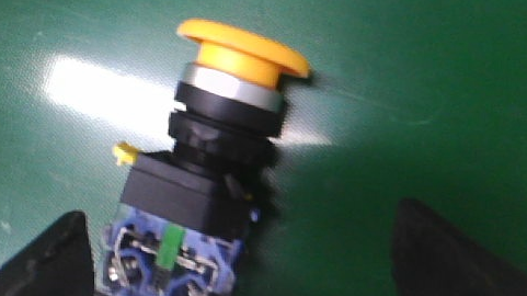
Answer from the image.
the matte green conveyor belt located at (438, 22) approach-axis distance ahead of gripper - 6.6 cm.
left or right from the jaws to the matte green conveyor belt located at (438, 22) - Right.
